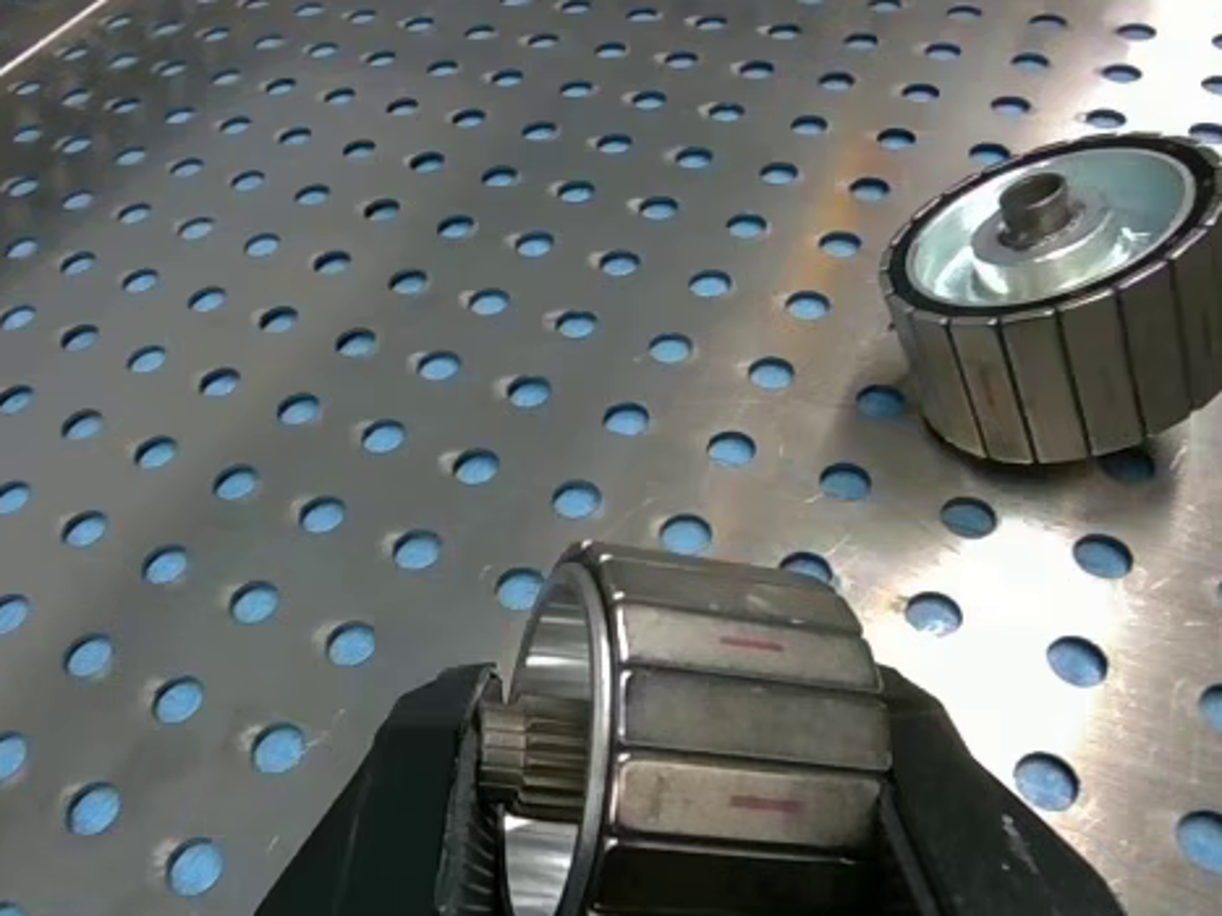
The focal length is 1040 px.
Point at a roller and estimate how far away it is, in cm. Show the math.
Pixel: (713, 791)
Edge pixels: (479, 762), (884, 787)
Size in pixels = sqrt((884 - 479)^2 + (787 - 762)^2) = 406 px
Real size ≈ 3.1 cm
Distance = focal length * real size / size in pixels = 1040 * 3.1 / 406 = 7.9 cm
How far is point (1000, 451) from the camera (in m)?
0.123
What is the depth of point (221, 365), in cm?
15.6
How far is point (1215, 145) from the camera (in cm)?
15.8
